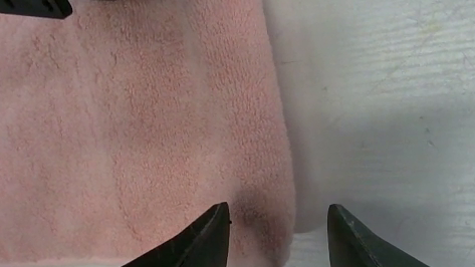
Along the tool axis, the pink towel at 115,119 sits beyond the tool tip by 2.3 inches.
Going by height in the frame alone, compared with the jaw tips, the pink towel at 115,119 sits higher.
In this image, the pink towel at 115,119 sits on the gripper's left.
